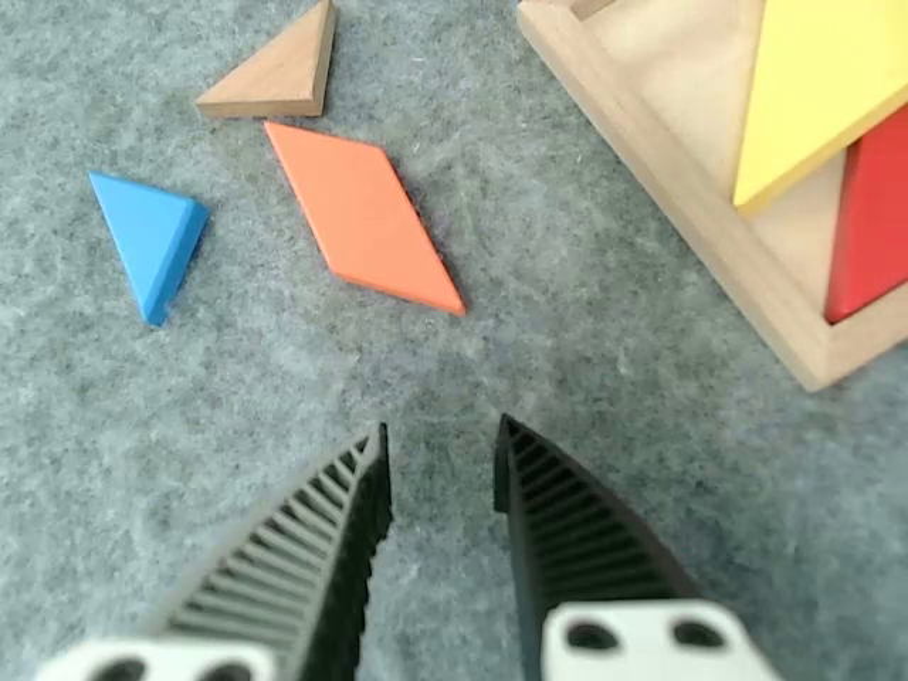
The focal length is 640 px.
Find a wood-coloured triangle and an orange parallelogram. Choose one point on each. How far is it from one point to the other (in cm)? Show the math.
Wood-coloured triangle: at (277, 80), depth ~ 18.2 cm
Orange parallelogram: at (361, 213), depth ~ 17.1 cm
Difference in the image plane ~ 4.7 cm
Depth difference = 18.2 - 17.1 = 1.1 cm
Straight-line distance = sqrt(difference in the image plane**2 + depth difference**2) = sqrt(4.7**2 + 1.1**2) = 4.8 cm
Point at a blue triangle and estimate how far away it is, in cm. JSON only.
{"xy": [146, 236], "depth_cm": 17.7}
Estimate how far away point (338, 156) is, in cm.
17.5
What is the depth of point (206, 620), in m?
0.082
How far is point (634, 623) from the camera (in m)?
0.074
